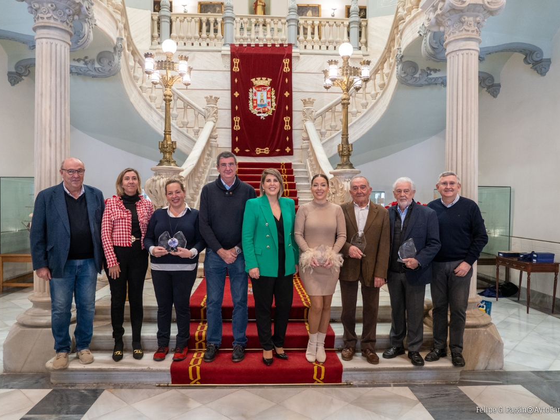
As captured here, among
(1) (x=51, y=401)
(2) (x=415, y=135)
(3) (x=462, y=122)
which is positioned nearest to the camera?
(1) (x=51, y=401)

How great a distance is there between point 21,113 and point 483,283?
28.3 ft

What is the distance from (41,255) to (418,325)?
9.98 ft

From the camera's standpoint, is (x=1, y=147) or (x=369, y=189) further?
(x=1, y=147)

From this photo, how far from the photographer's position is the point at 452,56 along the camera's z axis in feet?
13.0

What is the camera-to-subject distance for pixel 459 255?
11.1 ft

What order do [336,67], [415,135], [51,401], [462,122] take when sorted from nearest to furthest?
[51,401]
[462,122]
[336,67]
[415,135]

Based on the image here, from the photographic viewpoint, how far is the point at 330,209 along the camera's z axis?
3223mm

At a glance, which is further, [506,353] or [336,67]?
[336,67]

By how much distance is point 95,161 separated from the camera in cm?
867

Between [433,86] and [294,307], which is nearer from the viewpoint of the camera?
[294,307]

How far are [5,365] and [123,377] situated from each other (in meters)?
1.13

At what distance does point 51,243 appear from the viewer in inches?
122

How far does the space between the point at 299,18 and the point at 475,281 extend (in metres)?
8.77

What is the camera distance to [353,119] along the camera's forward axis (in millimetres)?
7811

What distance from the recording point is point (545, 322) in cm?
518

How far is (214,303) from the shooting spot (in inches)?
129

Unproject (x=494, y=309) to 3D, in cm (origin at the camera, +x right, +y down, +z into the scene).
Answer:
(303, 140, 583)

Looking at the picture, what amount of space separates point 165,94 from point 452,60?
3542mm

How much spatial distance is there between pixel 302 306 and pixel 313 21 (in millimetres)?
8934

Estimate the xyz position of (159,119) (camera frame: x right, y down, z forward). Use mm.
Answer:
(-2270, -1699, 7732)

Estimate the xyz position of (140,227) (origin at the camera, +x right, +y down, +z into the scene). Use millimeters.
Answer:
(-1123, 138, 3304)

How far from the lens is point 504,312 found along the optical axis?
567 centimetres
